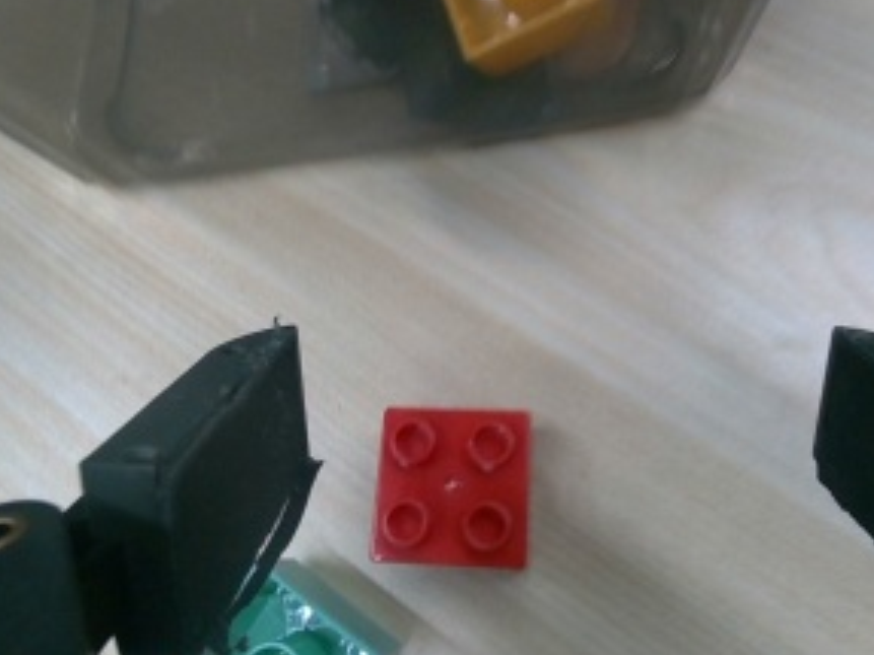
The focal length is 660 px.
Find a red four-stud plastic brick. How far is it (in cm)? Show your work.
Location: (455, 452)
Edges: (448, 565), (455, 410)
Size in the image = √((455 − 448)² + (565 − 410)²) = 155 px
Real size ≈ 3.1 cm
Distance = focal length × real size / size in the image = 660 × 3.1 / 155 = 13.2 cm
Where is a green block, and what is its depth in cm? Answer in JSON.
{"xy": [303, 638], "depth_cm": 13.0}
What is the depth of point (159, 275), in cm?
18.1
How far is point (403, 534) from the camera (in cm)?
13.3
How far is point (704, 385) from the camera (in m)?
0.159
